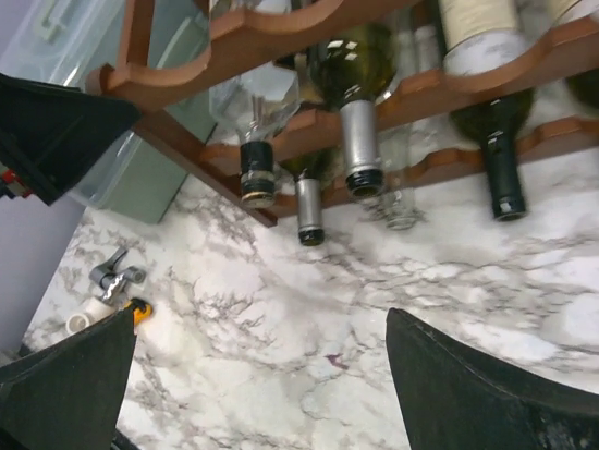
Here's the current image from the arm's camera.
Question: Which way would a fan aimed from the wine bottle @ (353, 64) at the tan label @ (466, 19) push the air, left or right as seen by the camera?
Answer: Right.

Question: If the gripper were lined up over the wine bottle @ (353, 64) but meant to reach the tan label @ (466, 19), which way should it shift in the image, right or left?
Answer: Right.

